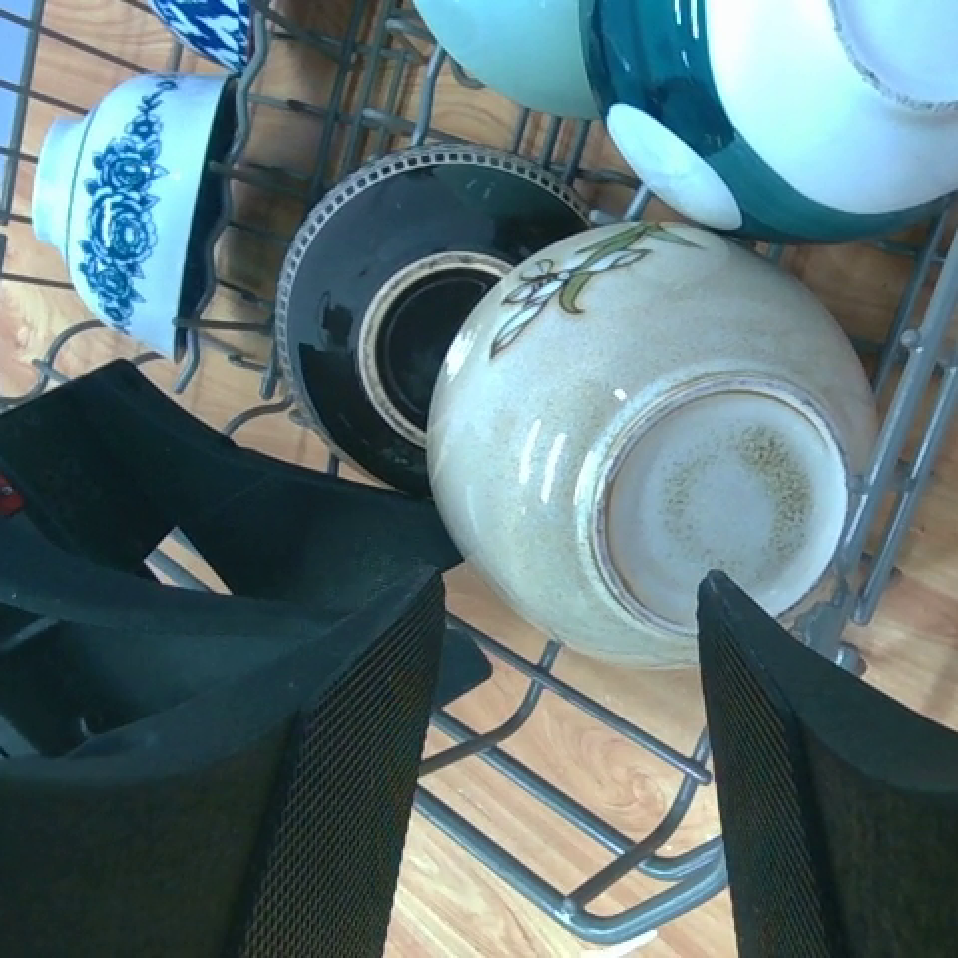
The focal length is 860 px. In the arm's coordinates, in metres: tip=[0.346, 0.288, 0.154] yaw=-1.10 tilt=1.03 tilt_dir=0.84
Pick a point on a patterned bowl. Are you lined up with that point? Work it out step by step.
Patterned bowl: at (132, 200)
Spot straight below the gripper: (655, 577)
Error right in the picture ≈ -0.208 m
Error up in the picture ≈ 0.124 m
Picture right, in the arm's axes = (cos(yaw), sin(yaw)) = (cos(-1.10), sin(-1.10)) = (0.454, -0.891)
Picture up, in the arm's axes = (-sin(yaw), cos(yaw)) = (0.891, 0.454)
Move = error right × picture right + error up × picture up = -0.208 × (0.454, -0.891) + 0.124 × (0.891, 0.454) = (0.016, 0.242) m
Target = tip + move = (0.346, 0.288) + (0.016, 0.242) = (0.362, 0.530) m
Length of the move = √(0.016² + 0.242²) = 0.243 m
Lined up (within 0.02 m)? 0.243 ≥ 0.02, so no
